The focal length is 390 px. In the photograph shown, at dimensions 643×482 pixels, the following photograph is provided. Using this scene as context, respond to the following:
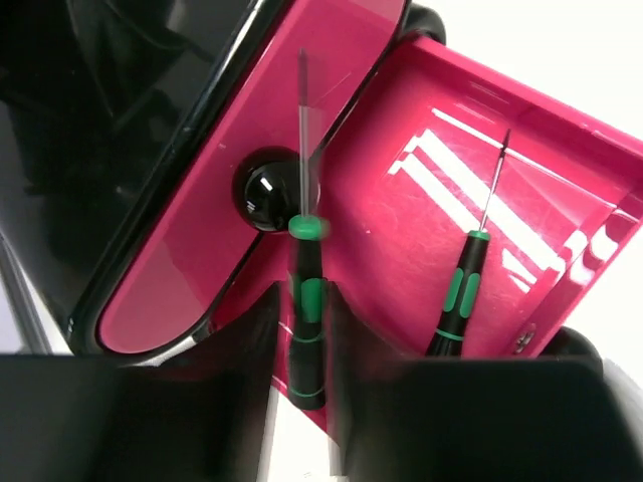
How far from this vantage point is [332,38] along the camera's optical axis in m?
0.128

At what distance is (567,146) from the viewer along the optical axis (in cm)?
16.4

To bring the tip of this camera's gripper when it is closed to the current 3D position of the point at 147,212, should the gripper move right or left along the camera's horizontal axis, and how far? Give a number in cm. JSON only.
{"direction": "left", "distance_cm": 4.8}

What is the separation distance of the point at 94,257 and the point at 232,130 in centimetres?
6.1

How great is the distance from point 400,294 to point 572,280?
0.074 m

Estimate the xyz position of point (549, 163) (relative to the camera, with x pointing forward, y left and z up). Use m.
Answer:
(0.172, -0.100, 0.037)

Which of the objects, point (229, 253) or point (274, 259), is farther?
point (274, 259)

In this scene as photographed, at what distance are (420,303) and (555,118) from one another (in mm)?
98

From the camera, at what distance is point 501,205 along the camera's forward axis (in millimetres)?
180

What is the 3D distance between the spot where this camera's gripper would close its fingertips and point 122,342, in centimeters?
7.3

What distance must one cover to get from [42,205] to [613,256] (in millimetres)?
216

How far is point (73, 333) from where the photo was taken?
13.3 cm

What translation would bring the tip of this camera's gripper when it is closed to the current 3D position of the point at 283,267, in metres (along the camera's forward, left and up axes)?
(0.073, 0.015, 0.005)

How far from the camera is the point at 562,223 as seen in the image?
169 millimetres

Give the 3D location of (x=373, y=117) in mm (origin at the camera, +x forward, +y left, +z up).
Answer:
(208, -27, 68)

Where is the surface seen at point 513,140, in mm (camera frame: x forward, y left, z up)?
(178, -87, 49)

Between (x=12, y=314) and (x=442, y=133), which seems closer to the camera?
(x=442, y=133)

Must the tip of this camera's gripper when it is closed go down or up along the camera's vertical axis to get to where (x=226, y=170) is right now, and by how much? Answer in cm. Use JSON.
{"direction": "up", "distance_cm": 4.2}

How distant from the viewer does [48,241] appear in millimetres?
143

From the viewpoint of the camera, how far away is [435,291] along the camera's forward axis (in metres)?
0.190

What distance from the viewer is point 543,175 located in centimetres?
17.3

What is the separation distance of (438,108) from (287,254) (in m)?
0.110

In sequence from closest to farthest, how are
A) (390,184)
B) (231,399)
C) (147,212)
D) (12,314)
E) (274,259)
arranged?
(231,399) → (147,212) → (390,184) → (274,259) → (12,314)

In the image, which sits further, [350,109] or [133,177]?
[350,109]

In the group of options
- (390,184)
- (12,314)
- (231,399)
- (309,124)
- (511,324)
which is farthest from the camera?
(12,314)

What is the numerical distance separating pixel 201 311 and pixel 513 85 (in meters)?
0.163

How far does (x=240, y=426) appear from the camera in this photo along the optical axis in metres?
0.082
